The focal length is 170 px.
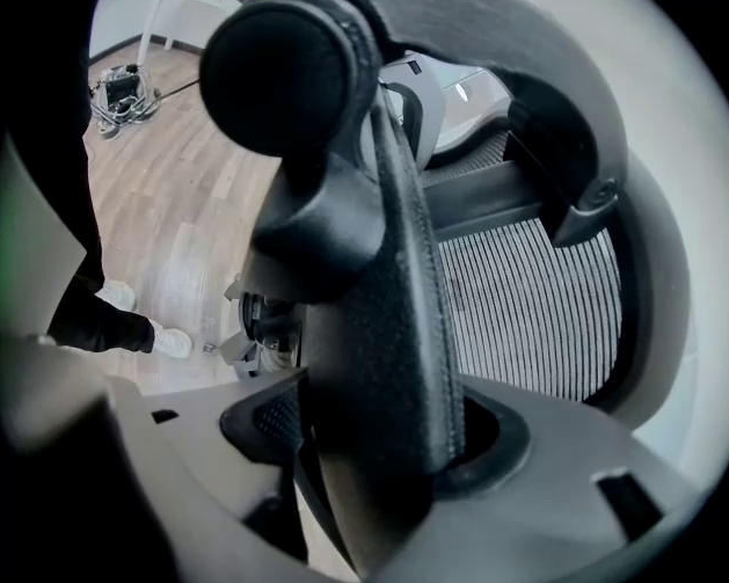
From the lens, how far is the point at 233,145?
0.831 m

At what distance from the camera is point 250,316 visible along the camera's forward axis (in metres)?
0.278

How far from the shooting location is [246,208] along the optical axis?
88.9cm

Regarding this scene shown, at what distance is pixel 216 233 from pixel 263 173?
0.574 meters

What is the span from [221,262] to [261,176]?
0.672m

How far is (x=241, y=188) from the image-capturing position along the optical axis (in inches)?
34.36

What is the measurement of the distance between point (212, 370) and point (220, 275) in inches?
18.48

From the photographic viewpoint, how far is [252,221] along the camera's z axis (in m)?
0.909

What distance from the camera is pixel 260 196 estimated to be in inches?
37.75

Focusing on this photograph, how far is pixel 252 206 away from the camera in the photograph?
91.5cm

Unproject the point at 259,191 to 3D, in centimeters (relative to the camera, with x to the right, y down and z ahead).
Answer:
(-69.4, -64.9, 95.4)

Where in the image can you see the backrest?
(385,306)

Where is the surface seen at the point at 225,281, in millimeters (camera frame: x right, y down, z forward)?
(-721, -51, 772)

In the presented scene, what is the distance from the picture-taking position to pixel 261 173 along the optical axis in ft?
3.201
